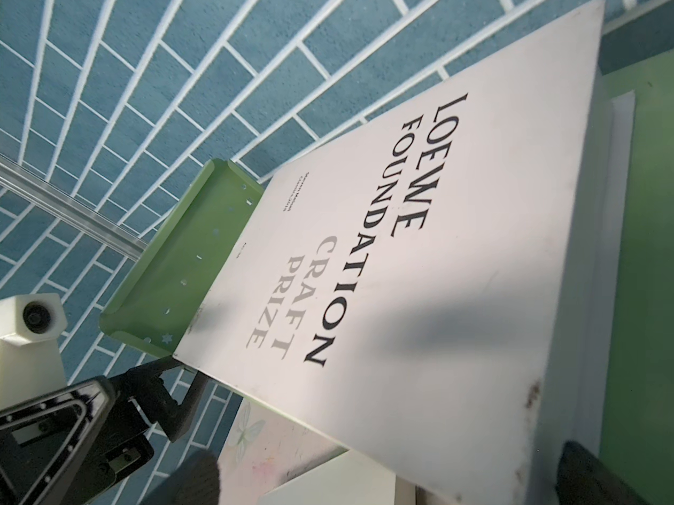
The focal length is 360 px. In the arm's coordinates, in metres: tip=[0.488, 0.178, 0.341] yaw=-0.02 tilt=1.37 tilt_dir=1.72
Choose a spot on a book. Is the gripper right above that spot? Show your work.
Book: at (441, 284)
Going straight down, the gripper lands at: (391, 473)
Error right in the picture ≈ 0.025 m
Error up in the picture ≈ 0.052 m
Picture right, in the arm's axes = (cos(yaw), sin(yaw)) = (cos(-0.02), sin(-0.02)) = (1.000, -0.020)
Picture up, in the arm's axes = (-sin(yaw), cos(yaw)) = (0.020, 1.000)
Move = error right × picture right + error up × picture up = 0.025 × (1.000, -0.020) + 0.052 × (0.020, 1.000) = (0.026, 0.051) m
Goal = tip + move = (0.488, 0.178) + (0.026, 0.051) = (0.514, 0.229) m
Length of the move = √(0.026² + 0.051²) = 0.057 m
Lined up (within 0.02 m)? 0.057 ≥ 0.02, so no
